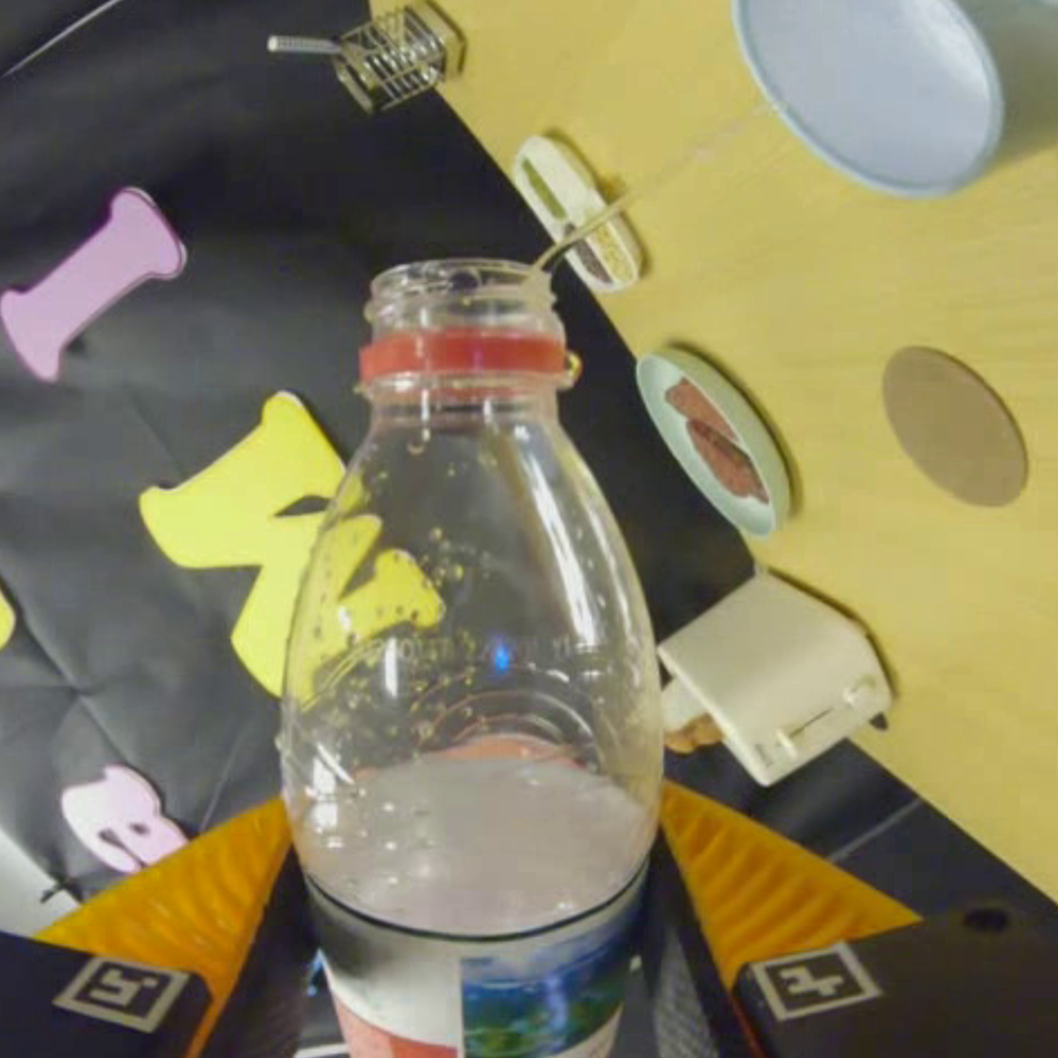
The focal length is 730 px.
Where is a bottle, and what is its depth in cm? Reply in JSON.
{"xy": [471, 743], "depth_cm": 9.1}
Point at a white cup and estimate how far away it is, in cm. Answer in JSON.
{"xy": [969, 93], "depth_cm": 8.9}
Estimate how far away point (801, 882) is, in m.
0.091
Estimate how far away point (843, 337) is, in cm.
36.1
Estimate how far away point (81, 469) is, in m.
0.891
